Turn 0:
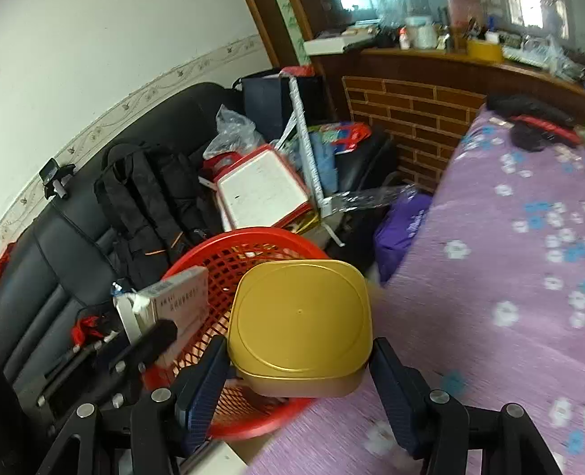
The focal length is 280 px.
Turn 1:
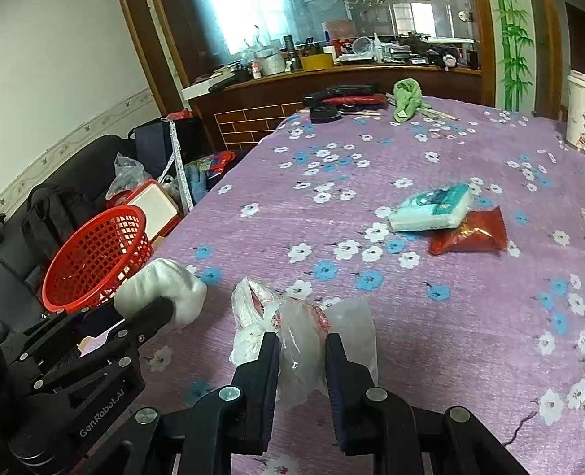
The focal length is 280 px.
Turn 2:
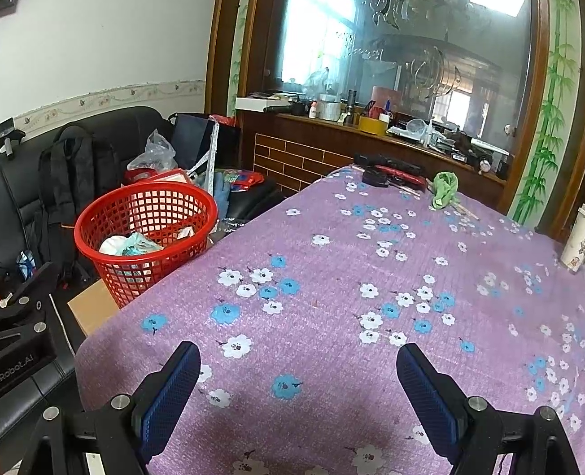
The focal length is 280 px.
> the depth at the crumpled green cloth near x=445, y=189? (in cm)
62.5 cm
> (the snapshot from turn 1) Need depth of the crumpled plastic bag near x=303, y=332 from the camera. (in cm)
10.7 cm
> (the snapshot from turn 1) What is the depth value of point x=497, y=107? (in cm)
72.1 cm
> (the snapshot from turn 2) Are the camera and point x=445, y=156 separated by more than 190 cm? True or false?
False
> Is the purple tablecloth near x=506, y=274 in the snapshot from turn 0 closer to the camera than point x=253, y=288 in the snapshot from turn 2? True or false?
True
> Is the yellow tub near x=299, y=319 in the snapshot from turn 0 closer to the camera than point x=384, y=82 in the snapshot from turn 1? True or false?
True
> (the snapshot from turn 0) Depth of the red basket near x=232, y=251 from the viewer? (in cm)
30.0 cm
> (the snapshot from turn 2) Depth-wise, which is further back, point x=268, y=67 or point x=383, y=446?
Point x=268, y=67
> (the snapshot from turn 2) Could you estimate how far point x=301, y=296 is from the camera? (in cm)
28.5 cm
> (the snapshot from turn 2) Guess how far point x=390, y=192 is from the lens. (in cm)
61.6 cm
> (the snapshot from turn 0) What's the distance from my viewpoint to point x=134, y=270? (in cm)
74.1 cm
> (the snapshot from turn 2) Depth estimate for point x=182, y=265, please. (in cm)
30.9 cm
